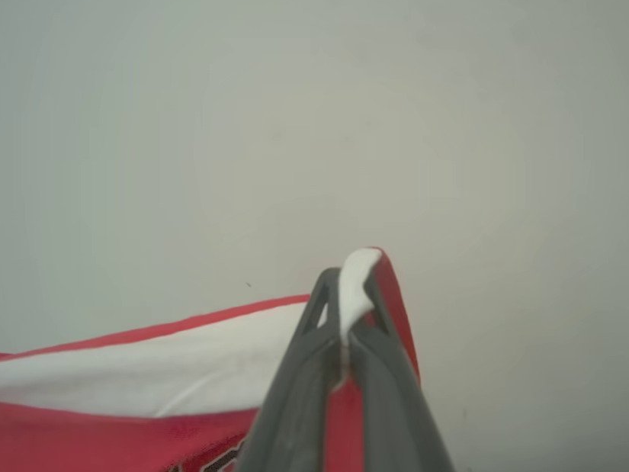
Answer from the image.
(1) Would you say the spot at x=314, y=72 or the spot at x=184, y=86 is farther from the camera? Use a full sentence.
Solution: Of the pair the spot at x=314, y=72 and the spot at x=184, y=86, the one farther out is the spot at x=184, y=86.
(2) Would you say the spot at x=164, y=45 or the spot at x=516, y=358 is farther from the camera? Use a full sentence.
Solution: Of the pair the spot at x=164, y=45 and the spot at x=516, y=358, the one farther out is the spot at x=164, y=45.
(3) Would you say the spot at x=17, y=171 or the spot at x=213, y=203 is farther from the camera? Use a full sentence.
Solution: Of the pair the spot at x=17, y=171 and the spot at x=213, y=203, the one farther out is the spot at x=17, y=171.
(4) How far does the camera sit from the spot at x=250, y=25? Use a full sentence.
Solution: The spot at x=250, y=25 lies at roughly 17.2in from the camera.
